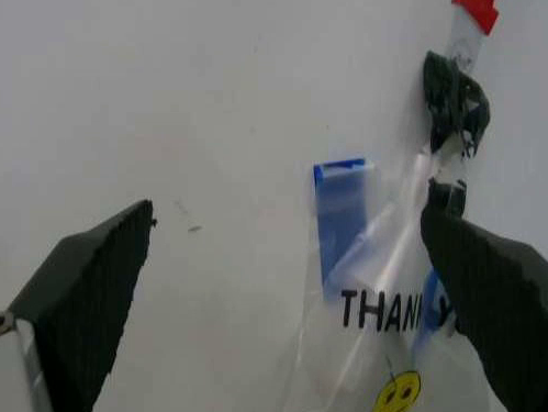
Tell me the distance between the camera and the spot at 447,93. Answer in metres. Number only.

0.369

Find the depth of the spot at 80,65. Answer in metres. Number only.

0.287

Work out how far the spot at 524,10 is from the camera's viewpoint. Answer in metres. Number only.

0.405

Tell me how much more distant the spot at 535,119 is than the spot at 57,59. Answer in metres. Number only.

0.156

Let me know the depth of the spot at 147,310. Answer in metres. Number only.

0.340

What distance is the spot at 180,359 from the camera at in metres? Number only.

0.358

